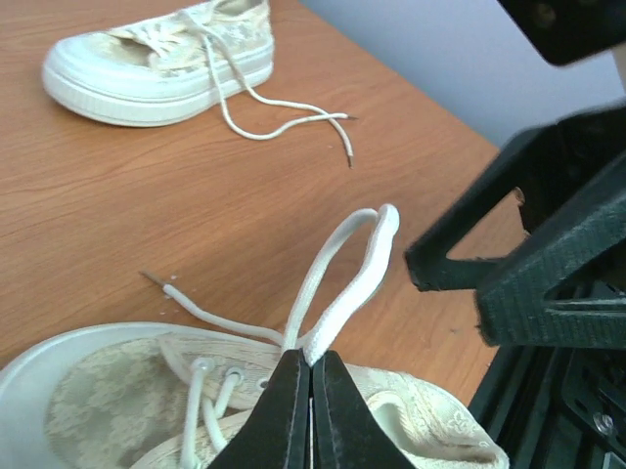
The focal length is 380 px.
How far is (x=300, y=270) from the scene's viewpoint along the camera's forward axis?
30.3 centimetres

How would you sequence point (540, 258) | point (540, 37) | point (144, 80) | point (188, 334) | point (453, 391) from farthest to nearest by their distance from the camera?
point (144, 80) → point (453, 391) → point (188, 334) → point (540, 37) → point (540, 258)

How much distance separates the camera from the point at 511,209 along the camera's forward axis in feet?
1.519

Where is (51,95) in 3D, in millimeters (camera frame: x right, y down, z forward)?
(-211, -116, 310)

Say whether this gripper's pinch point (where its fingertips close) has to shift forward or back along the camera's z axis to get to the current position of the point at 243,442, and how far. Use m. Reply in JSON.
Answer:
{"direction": "back", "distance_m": 0.039}

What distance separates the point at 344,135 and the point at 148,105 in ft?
0.695

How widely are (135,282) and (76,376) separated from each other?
0.310ft

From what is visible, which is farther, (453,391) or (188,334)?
(453,391)

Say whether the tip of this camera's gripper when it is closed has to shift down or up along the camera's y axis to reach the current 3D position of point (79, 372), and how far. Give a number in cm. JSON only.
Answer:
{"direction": "down", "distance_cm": 2.5}

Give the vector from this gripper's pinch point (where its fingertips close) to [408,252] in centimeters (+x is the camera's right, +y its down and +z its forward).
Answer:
(3.7, -2.8, 4.9)

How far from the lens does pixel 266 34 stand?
0.429m

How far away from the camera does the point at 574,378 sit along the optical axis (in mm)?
308

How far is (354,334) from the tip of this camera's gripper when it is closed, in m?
0.192

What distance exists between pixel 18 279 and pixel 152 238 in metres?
0.082

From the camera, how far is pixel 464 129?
1.855 ft

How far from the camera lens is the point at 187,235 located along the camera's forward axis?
28.9 cm

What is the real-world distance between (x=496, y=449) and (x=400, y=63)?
0.654 meters

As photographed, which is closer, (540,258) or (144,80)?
(540,258)

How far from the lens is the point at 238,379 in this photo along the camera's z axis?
0.181m

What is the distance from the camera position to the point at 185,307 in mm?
251

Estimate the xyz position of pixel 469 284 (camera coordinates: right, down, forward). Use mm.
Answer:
(62, 19, 148)

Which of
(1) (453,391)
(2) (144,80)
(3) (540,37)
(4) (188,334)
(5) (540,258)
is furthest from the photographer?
(2) (144,80)

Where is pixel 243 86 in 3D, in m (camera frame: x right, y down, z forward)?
(-0.074, -0.167, 0.425)

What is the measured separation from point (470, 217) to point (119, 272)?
219mm

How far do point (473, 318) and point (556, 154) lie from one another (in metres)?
0.217

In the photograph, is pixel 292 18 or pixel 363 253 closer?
pixel 363 253

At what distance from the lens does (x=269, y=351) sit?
0.203 meters
